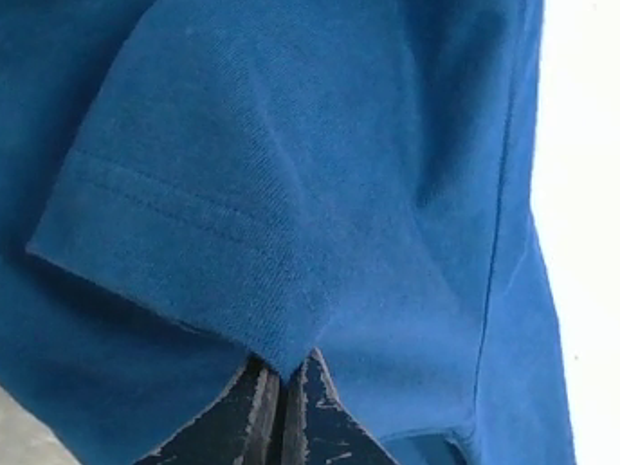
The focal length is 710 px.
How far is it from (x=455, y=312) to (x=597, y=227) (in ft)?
0.51

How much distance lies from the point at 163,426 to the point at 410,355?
0.277 feet

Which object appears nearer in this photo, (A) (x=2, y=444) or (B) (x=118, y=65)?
(B) (x=118, y=65)

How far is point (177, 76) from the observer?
0.18 m

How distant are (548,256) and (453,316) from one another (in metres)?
0.12

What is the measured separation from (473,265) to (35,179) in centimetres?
15.0

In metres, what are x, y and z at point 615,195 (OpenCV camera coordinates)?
(0.160, -0.019, 0.368)

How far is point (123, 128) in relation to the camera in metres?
0.18

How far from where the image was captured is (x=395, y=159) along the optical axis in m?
0.23

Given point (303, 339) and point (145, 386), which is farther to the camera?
point (145, 386)

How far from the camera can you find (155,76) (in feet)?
0.60

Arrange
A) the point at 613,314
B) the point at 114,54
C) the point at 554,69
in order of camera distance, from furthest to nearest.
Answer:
1. the point at 613,314
2. the point at 554,69
3. the point at 114,54

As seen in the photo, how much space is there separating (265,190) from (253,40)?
0.154 ft

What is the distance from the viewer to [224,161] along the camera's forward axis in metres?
0.17

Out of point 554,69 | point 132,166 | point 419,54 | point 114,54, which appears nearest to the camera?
point 132,166

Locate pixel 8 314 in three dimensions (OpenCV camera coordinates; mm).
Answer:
(-86, 23, 200)

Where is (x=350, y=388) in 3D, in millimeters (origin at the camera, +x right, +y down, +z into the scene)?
(13, 49, 221)

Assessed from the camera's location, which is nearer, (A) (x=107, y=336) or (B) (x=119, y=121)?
(B) (x=119, y=121)

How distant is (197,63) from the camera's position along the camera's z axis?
0.605 ft

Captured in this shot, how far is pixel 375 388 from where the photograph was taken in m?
0.23

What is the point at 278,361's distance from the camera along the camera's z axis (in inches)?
5.02

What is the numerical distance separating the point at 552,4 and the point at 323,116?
14.6 centimetres

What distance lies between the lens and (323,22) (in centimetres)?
21.5
